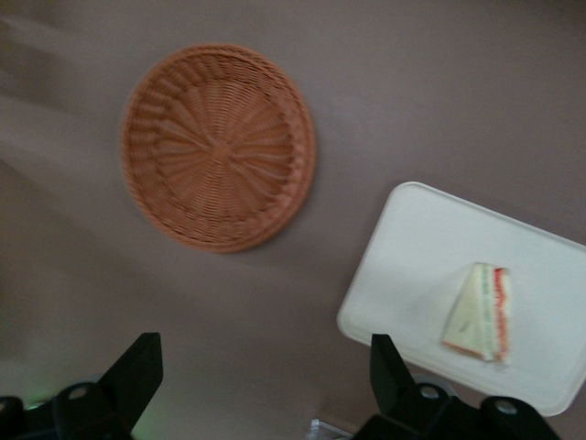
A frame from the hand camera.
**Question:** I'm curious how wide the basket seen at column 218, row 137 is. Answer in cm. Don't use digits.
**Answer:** twenty-nine centimetres

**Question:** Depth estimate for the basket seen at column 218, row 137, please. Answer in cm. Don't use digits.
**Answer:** fifty-four centimetres

